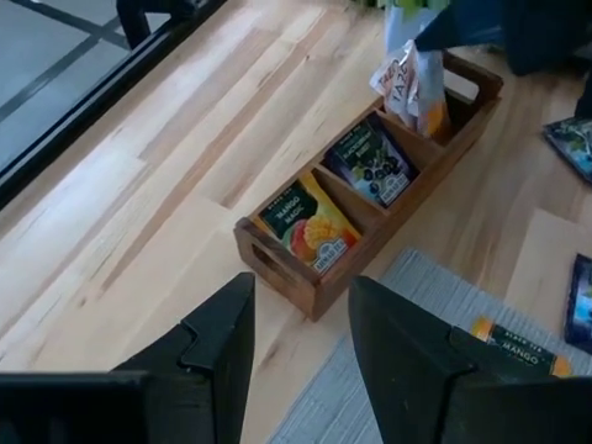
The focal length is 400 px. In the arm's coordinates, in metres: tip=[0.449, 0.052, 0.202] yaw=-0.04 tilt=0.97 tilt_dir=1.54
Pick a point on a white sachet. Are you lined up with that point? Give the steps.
White sachet: at (410, 84)
Where the gripper would land, going straight down: (294, 420)
Gap right in the picture ≈ 0.095 m
Gap up in the picture ≈ 0.223 m
Picture right, in the arm's axes = (cos(yaw), sin(yaw)) = (cos(-0.04), sin(-0.04)) = (0.999, -0.040)
Picture up, in the arm's axes = (-sin(yaw), cos(yaw)) = (0.040, 0.999)
Move = gap right * picture right + gap up * picture up = 0.095 * (0.999, -0.040) + 0.223 * (0.040, 0.999) = (0.104, 0.219) m
New position = tip + move = (0.449, 0.052) + (0.104, 0.219) = (0.553, 0.271) m
Distance to move = sqrt(0.104^2 + 0.219^2) = 0.242 m
Lined up (within 0.02 m)? 0.242 >= 0.02, so no
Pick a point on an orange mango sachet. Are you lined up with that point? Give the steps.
Orange mango sachet: at (308, 227)
Where the gripper would land, going straight down: (294, 420)
Gap right in the picture ≈ 0.013 m
Gap up in the picture ≈ 0.123 m
Picture right, in the arm's axes = (cos(yaw), sin(yaw)) = (cos(-0.04), sin(-0.04)) = (0.999, -0.040)
Picture up, in the arm's axes = (-sin(yaw), cos(yaw)) = (0.040, 0.999)
Move = gap right * picture right + gap up * picture up = 0.013 * (0.999, -0.040) + 0.123 * (0.040, 0.999) = (0.018, 0.122) m
New position = tip + move = (0.449, 0.052) + (0.018, 0.122) = (0.467, 0.174) m
Distance to move = sqrt(0.018^2 + 0.122^2) = 0.123 m
Lined up (within 0.02 m)? 0.123 >= 0.02, so no
